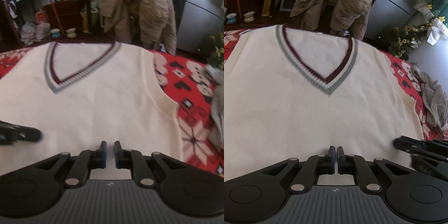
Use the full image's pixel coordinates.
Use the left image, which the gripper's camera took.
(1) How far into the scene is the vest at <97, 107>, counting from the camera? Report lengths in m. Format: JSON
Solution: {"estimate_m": 0.20}
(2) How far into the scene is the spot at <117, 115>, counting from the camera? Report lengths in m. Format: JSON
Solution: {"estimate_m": 0.19}
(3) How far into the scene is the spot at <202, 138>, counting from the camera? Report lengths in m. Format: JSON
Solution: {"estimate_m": 0.17}
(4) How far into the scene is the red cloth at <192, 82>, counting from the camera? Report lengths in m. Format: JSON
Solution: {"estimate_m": 0.24}
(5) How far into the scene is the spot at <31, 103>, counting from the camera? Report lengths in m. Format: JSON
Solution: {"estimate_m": 0.20}
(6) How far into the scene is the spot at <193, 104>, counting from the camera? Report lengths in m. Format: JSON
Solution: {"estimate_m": 0.21}
